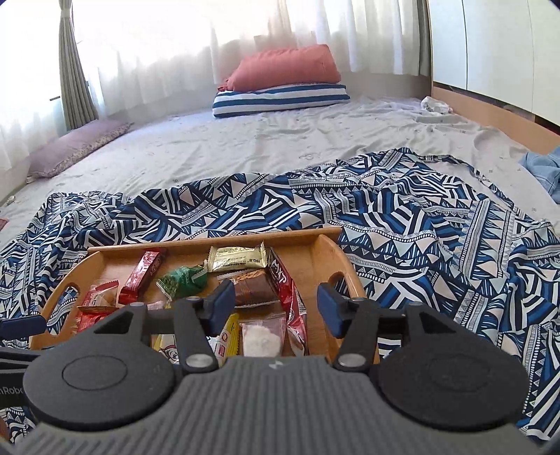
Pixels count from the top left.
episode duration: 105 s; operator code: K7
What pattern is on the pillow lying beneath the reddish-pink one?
Blue and white stripes
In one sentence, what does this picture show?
A brown tray of assorted snack packets sits on a bed with a navy-and-white patterned cover, with a black gripper in the foreground and pillows and curtains behind.
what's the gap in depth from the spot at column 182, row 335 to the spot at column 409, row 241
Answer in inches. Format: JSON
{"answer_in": 9.6}
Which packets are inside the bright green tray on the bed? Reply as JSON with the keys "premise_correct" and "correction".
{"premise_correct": false, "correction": "The tray on the bed is brown, not bright green; it holds assorted snack packets."}
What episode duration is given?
105 s
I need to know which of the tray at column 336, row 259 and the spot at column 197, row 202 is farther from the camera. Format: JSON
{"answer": "spot at column 197, row 202"}
